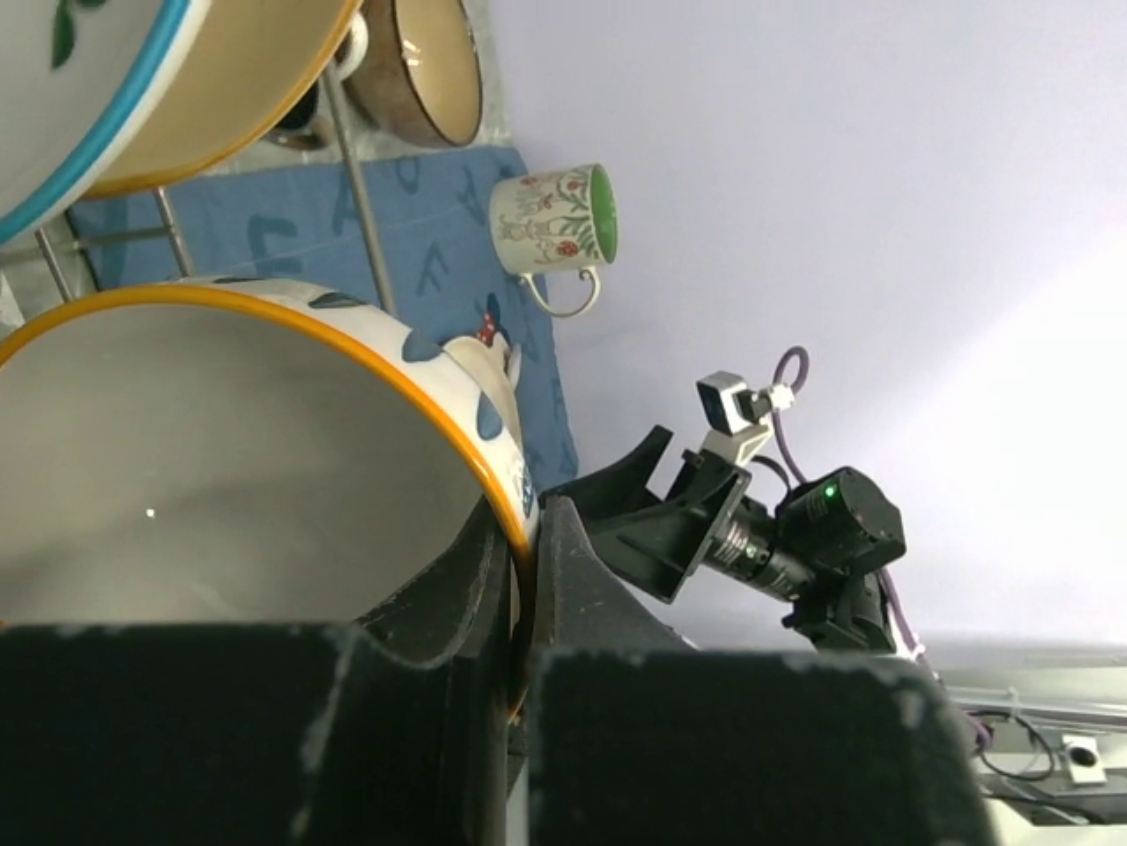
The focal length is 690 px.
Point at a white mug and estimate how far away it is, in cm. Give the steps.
Location: (553, 221)
Opposite edges: (497, 255), (616, 233)
Size in the image = √((616 - 497)² + (255 - 233)²) = 121 px
Physical size ≈ 12.8 cm
Distance = focal length · physical size / size in the image = 690 · 12.8 / 121 = 73.0 cm
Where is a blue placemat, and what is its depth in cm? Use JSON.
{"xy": [287, 221], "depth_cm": 41.6}
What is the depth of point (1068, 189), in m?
0.687
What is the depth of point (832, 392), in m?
0.828
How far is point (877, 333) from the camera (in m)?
0.789
